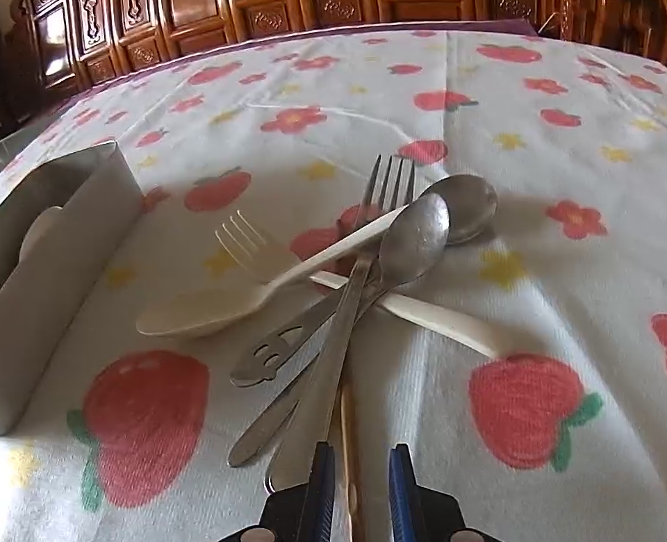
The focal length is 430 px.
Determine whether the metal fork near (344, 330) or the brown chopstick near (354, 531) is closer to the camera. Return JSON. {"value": "brown chopstick"}
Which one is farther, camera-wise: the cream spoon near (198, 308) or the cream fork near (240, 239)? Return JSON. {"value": "cream fork"}
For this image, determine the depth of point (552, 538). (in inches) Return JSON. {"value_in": 4.2}
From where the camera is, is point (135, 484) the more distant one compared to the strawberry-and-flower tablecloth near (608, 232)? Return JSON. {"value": false}
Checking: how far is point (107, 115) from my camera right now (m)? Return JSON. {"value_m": 0.541}
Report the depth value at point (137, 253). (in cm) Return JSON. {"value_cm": 25.9}
